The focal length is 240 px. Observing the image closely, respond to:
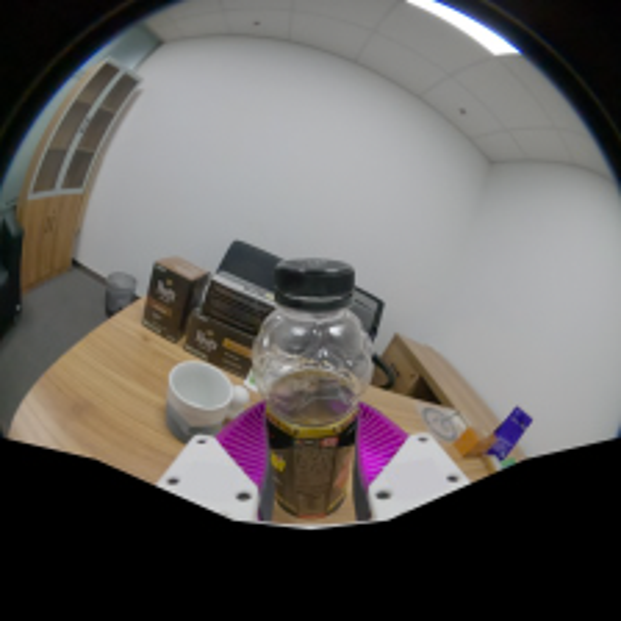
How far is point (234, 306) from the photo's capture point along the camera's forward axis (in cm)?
42.3

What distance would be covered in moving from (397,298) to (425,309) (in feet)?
0.968

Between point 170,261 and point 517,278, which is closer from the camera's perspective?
point 170,261

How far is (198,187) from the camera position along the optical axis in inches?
54.91

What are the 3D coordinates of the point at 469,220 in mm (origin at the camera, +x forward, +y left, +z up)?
(1643, -1352, 760)

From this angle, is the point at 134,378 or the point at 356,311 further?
the point at 356,311

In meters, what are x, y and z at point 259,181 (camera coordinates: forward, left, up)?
(1.436, 0.354, 0.854)

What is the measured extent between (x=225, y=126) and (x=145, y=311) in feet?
5.105

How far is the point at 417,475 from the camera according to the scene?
0.065 m

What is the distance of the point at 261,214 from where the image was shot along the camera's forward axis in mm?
1524

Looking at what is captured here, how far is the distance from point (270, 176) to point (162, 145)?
37.11 inches

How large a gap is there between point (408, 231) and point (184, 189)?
1669mm

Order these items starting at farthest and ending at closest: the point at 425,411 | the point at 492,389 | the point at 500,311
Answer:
1. the point at 500,311
2. the point at 492,389
3. the point at 425,411

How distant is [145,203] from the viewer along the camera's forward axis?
1369 mm

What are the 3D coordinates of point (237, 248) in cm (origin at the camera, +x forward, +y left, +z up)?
(137.9, 45.1, 36.7)

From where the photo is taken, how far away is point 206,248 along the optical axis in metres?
1.558

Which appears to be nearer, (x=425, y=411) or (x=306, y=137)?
(x=425, y=411)

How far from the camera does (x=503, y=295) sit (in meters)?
1.206

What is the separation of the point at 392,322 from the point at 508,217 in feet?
4.358

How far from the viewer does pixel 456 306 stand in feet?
5.352

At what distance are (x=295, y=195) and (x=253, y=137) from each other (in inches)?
21.15

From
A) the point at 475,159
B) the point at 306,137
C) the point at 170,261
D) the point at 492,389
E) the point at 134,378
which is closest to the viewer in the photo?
the point at 134,378

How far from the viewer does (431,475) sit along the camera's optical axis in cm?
6.3
